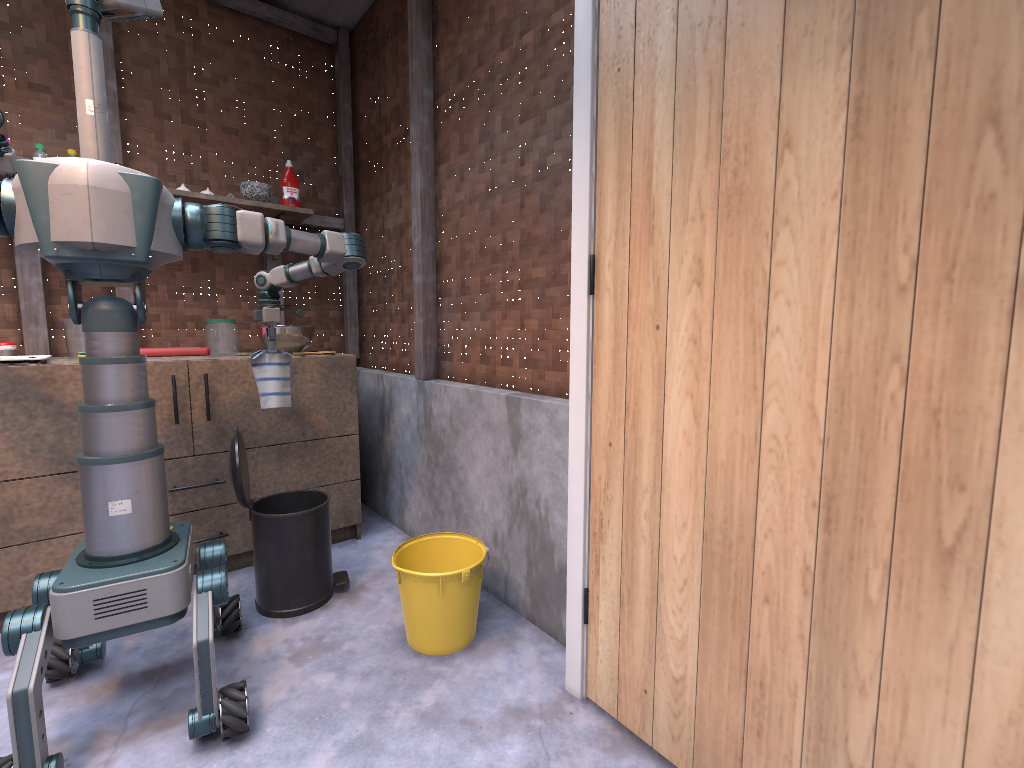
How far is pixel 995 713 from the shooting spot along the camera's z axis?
63.6 centimetres

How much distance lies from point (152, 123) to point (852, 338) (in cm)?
266.0

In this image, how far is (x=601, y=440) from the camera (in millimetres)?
1134

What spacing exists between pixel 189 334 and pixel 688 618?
2318 millimetres

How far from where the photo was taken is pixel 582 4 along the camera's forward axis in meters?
1.07

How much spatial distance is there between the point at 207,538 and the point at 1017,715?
2067 millimetres

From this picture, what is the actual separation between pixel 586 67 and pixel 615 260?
1.416 ft

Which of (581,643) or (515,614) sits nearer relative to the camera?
(581,643)

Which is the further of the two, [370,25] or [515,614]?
[370,25]

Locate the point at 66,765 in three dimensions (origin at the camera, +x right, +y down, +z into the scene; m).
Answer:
(-0.951, 0.814, 1.044)

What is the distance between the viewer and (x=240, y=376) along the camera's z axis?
180.6cm

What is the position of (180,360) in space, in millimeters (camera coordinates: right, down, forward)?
(-1154, -82, 1703)

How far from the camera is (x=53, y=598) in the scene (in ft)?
3.28

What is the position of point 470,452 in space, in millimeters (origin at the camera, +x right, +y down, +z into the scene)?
(-149, 247, 1761)

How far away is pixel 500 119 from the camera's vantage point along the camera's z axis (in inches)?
63.65

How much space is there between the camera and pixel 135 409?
1112 mm

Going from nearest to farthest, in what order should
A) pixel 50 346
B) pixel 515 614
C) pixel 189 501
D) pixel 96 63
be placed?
1. pixel 96 63
2. pixel 515 614
3. pixel 189 501
4. pixel 50 346

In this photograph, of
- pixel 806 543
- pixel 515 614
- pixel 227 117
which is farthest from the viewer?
pixel 227 117

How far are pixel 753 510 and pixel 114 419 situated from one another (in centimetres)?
133.7

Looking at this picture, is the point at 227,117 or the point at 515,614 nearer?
the point at 515,614

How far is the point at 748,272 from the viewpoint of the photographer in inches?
33.27

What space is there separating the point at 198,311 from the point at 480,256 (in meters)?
1.42

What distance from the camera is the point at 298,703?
1.22 m
